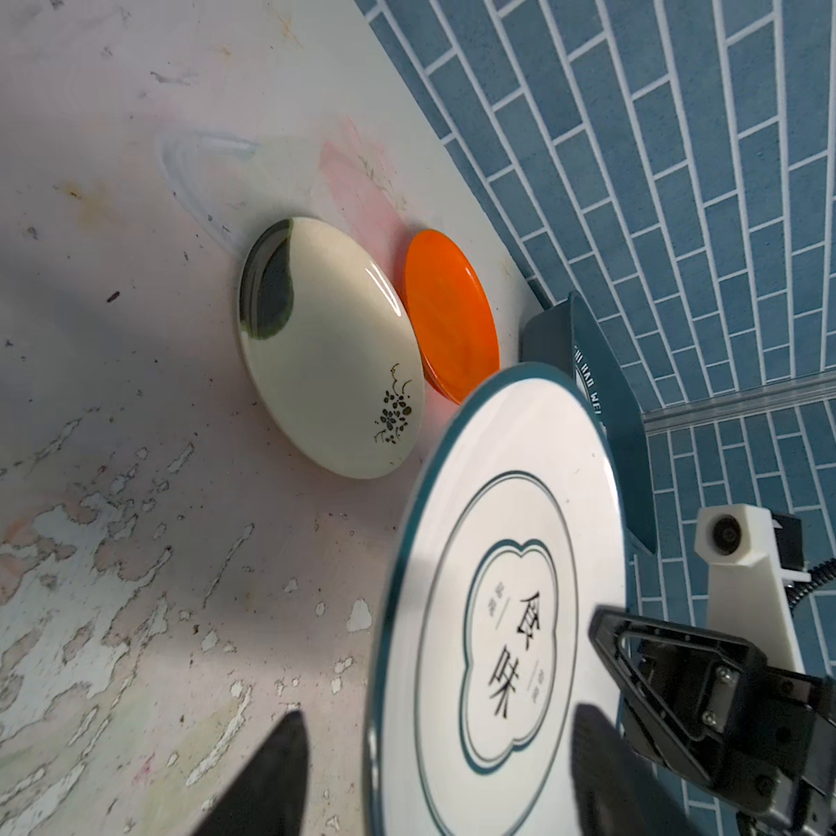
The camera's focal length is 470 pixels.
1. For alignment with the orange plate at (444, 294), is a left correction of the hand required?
no
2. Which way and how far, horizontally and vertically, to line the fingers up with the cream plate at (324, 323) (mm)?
left by 71, then up by 24
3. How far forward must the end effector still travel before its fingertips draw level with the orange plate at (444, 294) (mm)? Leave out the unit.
387
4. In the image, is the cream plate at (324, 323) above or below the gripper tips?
above
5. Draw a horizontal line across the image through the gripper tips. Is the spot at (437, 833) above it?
no
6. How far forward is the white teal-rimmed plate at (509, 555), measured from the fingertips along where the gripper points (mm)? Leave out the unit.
65
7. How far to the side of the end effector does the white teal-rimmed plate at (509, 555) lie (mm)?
right by 25
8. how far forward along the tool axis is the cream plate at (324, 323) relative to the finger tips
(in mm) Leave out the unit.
245
